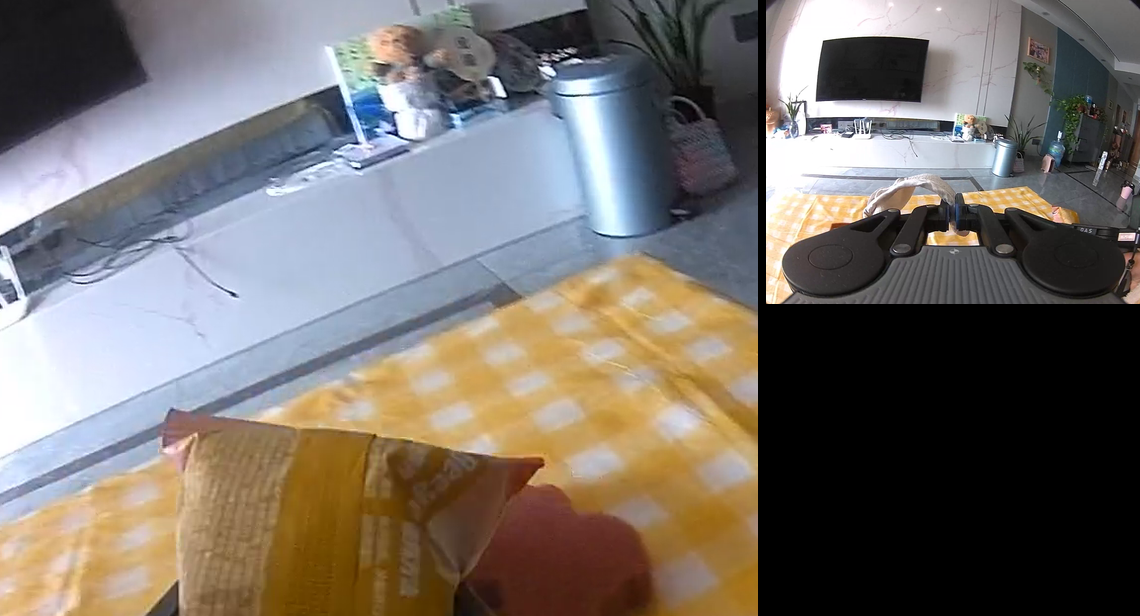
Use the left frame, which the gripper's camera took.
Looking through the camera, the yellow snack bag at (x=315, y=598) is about eleven centimetres away.
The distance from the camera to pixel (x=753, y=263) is one hundred thirty-six centimetres.
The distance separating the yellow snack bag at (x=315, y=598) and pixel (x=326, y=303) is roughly one hundred sixty-five centimetres.
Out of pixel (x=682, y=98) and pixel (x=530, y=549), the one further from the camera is pixel (x=682, y=98).
